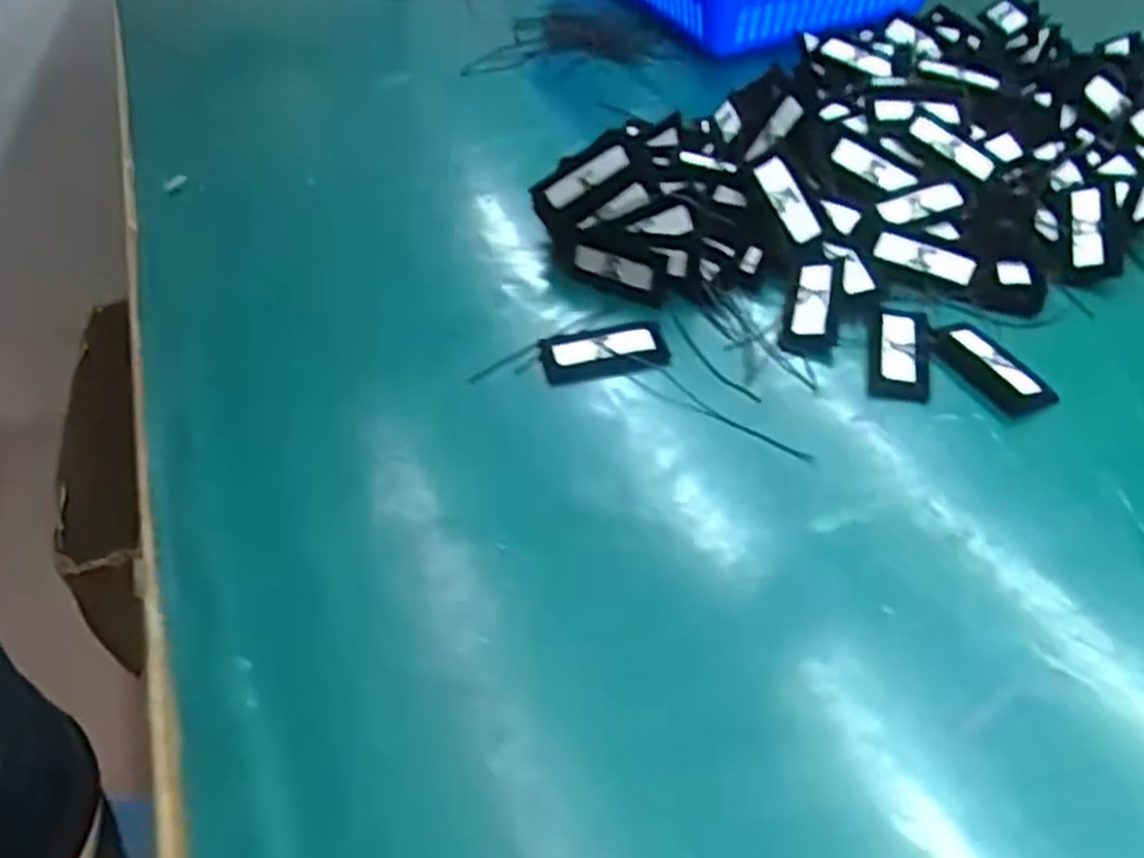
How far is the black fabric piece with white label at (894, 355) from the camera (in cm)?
46.2
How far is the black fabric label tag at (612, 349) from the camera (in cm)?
46.9
